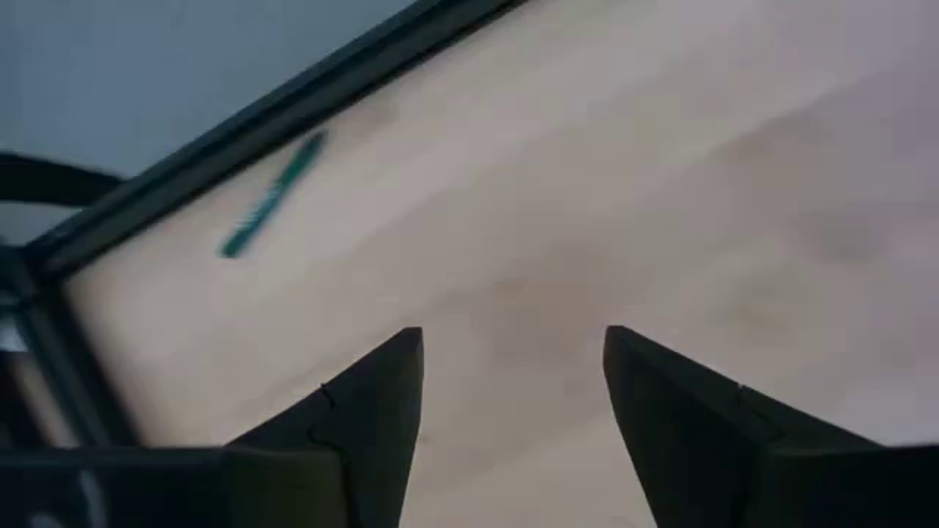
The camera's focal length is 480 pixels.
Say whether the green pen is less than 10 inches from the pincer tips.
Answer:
Yes.
